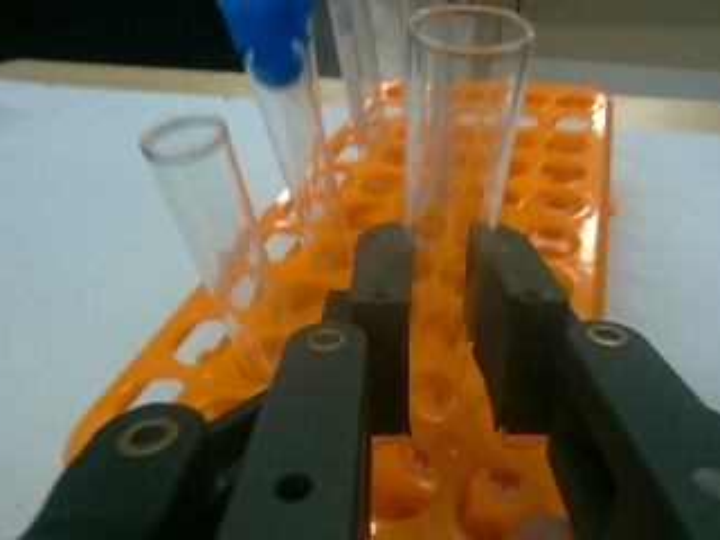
distance from camera to the claw-held open tube at (462,124) (meters) = 0.063
distance from camera to the spot at (590,46) (meters) = 1.287
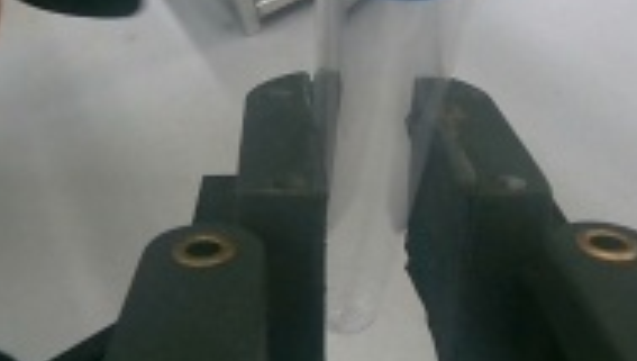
distance from camera to the tube at (382,170) (meters) = 0.073
distance from camera to the spot at (355,62) (meters) = 0.061
